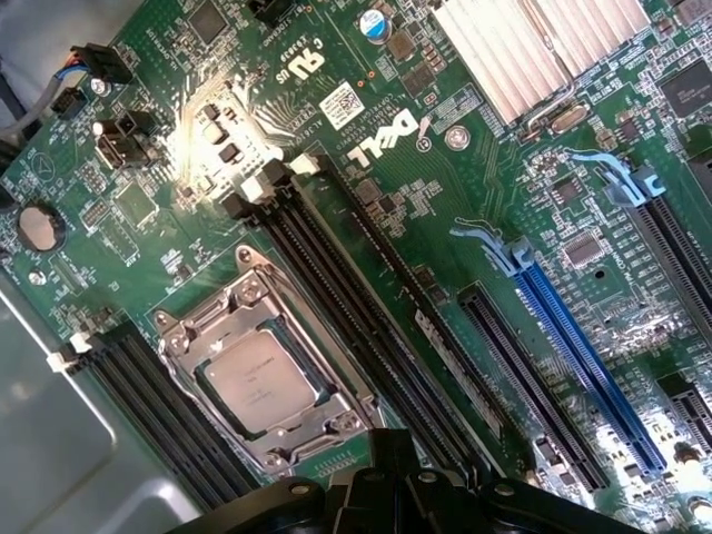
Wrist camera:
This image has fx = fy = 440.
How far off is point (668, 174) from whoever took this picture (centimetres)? 13.6cm
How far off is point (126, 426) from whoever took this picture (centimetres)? 22.9cm
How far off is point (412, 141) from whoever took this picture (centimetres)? 15.3cm
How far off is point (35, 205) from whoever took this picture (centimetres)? 19.8cm
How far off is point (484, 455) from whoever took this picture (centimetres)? 17.3cm
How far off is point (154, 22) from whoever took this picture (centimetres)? 16.3cm
